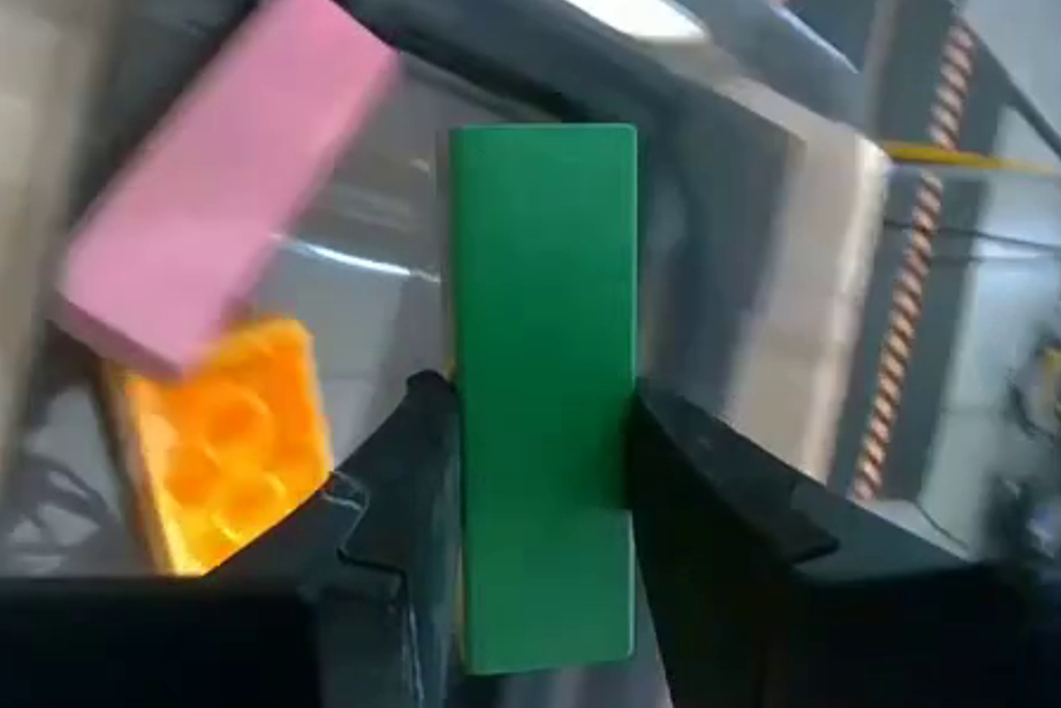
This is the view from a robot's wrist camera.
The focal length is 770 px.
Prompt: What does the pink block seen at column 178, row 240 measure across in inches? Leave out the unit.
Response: 1.0

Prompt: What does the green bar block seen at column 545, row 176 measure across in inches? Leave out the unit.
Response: 0.8

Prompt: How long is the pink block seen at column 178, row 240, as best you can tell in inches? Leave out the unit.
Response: 2.9

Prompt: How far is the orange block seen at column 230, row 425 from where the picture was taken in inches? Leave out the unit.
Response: 5.5

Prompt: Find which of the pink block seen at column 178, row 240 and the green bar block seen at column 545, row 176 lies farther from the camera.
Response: pink block

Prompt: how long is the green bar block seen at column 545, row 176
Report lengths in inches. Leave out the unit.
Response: 2.8

